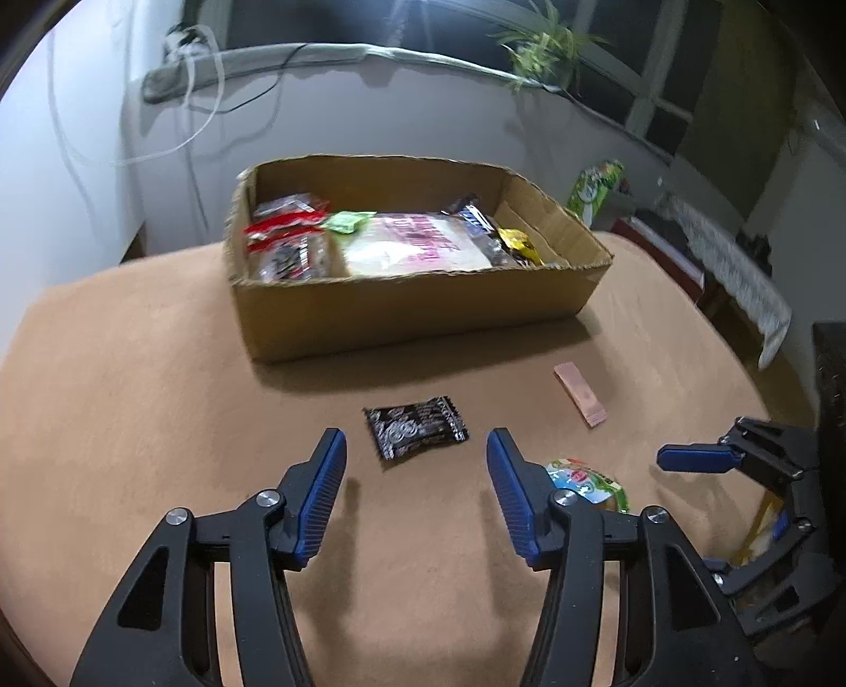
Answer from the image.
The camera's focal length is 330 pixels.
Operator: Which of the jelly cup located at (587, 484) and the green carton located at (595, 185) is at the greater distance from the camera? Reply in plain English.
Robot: The farther one is the green carton.
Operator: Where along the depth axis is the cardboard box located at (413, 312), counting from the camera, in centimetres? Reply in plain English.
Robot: Estimated at 17.0 cm.
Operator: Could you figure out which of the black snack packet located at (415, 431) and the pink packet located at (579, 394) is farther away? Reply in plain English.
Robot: The pink packet lies farther out.
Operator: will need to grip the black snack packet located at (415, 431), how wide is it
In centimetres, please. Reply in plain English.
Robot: 2.4 cm or so.
